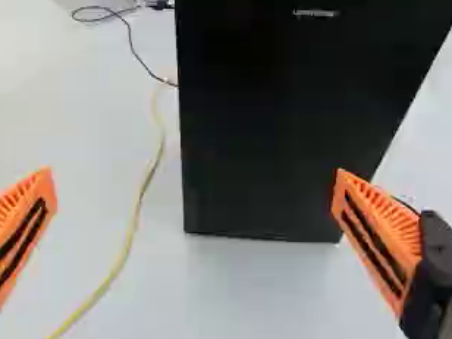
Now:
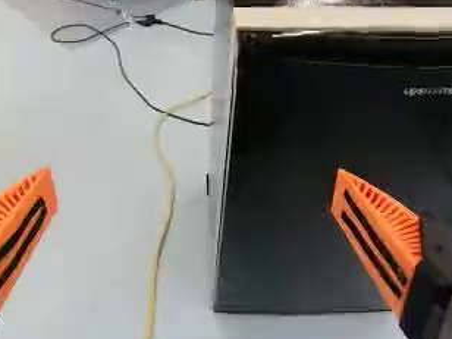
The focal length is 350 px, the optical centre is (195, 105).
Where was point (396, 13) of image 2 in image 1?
out of view
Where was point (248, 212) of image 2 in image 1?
[198, 123]
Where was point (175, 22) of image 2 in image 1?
hidden
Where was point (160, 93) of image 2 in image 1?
[162, 65]
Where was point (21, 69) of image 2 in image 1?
[43, 41]
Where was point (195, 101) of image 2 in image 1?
hidden
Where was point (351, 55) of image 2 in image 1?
out of view
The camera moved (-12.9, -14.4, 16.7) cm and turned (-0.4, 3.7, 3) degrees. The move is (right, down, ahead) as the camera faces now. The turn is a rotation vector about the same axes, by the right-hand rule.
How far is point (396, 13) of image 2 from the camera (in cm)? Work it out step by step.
Same point in image 1: out of view, so can't triangulate
Depth ≈ 42.4 cm
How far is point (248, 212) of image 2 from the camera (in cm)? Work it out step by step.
Same point in image 1: (198, 123)
Lens distortion: small
Without the rotation = (198, 123) rotated by (0.4, -3.7, -3) degrees = (176, 121)
Parallax in y = 121 - 212 = -91 px
Pixels from centre = 121 - 105 = 16 px
Depth = (focal length × move down - pixels from centre × move ahead) / parallax = (350 × (-14.4) - 16 × 16.7) / (-91) = (-5040 - 267.2) / (-91) = -5307.2 / (-91) = 58.3 cm
